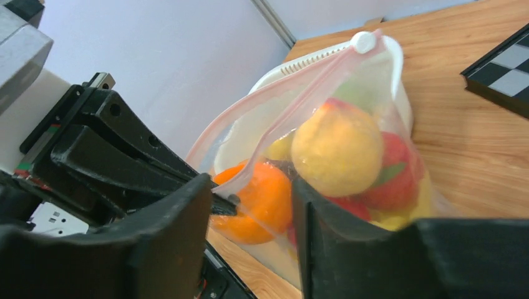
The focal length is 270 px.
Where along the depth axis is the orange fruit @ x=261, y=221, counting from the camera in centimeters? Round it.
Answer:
approximately 20 cm
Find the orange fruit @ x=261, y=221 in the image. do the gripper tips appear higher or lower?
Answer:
higher
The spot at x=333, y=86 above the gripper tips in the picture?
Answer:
yes
